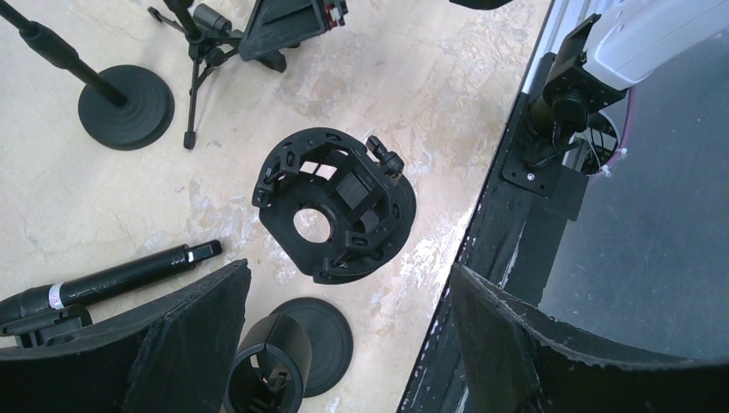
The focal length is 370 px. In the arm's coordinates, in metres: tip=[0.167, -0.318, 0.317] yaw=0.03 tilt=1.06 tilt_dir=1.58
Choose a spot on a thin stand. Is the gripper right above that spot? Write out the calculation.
Thin stand: pixel (125, 101)
Where the gripper would land: (351, 278)
Gap right in the picture ≈ -0.280 m
Gap up in the picture ≈ 0.216 m
Picture right, in the arm's axes = (cos(yaw), sin(yaw)) = (cos(0.03), sin(0.03)) = (1.000, 0.030)
Picture up, in the arm's axes = (-sin(yaw), cos(yaw)) = (-0.030, 1.000)
Move = gap right * picture right + gap up * picture up = -0.280 * (1.000, 0.030) + 0.216 * (-0.030, 1.000) = (-0.286, 0.208) m
New position = tip + move = (0.167, -0.318) + (-0.286, 0.208) = (-0.119, -0.110) m
Distance to move = sqrt((-0.286)^2 + 0.208^2) = 0.354 m
Lined up (within 0.02 m)? 0.354 >= 0.02, so no
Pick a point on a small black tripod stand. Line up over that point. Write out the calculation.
Small black tripod stand: pixel (287, 21)
Where the gripper would land: (351, 278)
Gap right in the picture ≈ -0.058 m
Gap up in the picture ≈ 0.218 m
Picture right, in the arm's axes = (cos(yaw), sin(yaw)) = (cos(0.03), sin(0.03)) = (1.000, 0.030)
Picture up, in the arm's axes = (-sin(yaw), cos(yaw)) = (-0.030, 1.000)
Move = gap right * picture right + gap up * picture up = -0.058 * (1.000, 0.030) + 0.218 * (-0.030, 1.000) = (-0.065, 0.216) m
New position = tip + move = (0.167, -0.318) + (-0.065, 0.216) = (0.102, -0.102) m
Distance to move = sqrt((-0.065)^2 + 0.216^2) = 0.226 m
Lined up to begin with (within 0.02 m)? 0.226 >= 0.02, so no
